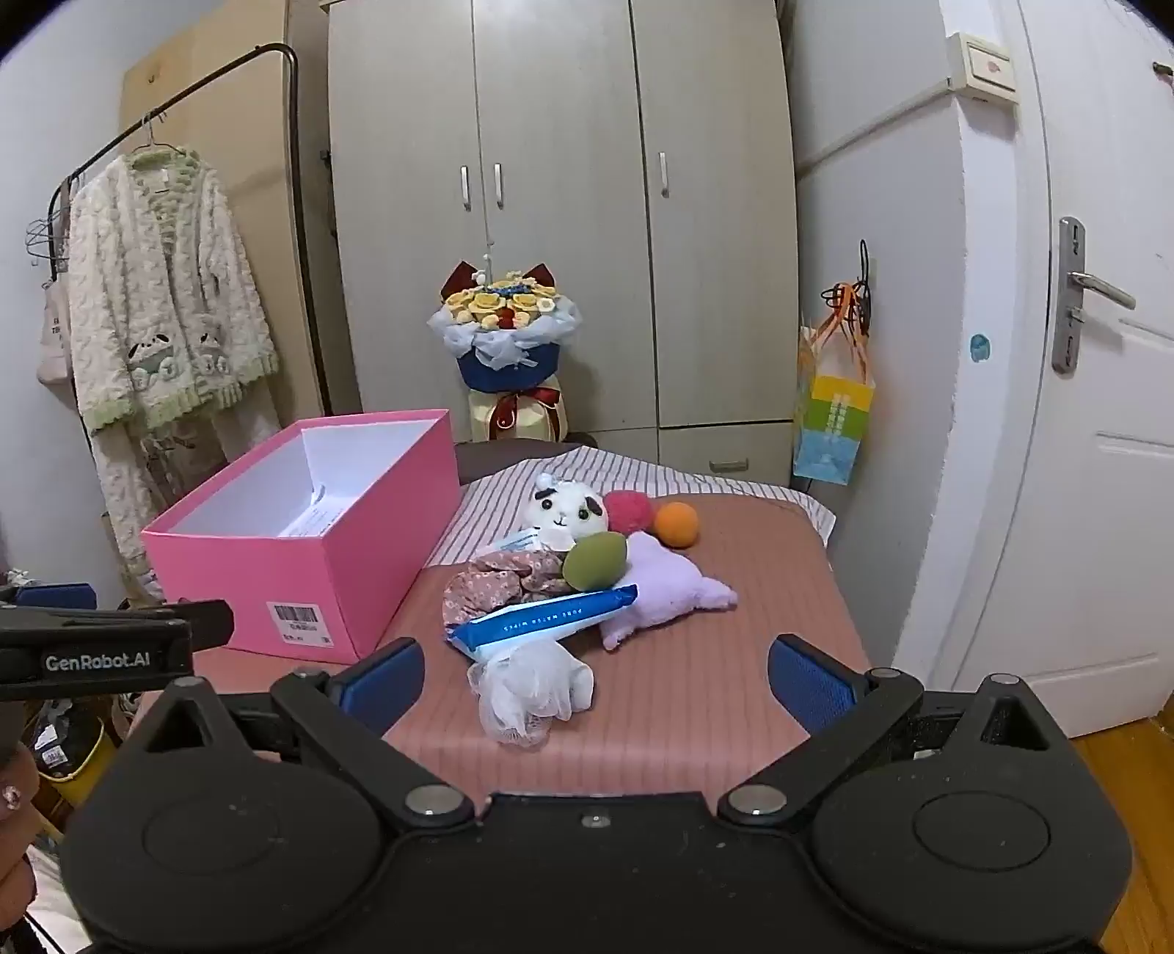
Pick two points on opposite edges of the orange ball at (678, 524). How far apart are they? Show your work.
Real size ≈ 4.3 cm
Endpoints: (653, 520), (699, 529)
Apparent size = √((699 - 653)² + (529 - 520)²) = 47 px
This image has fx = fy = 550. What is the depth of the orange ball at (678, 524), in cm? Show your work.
Depth = focal length × real size / apparent size = 550 × 4.3 / 47 = 50.3 cm
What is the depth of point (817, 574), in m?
0.46
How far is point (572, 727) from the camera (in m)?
0.32
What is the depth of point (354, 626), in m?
0.36
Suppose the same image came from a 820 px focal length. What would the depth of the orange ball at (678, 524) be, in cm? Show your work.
Depth = focal length × real size / apparent size = 820 × 4.3 / 47 = 75.0 cm
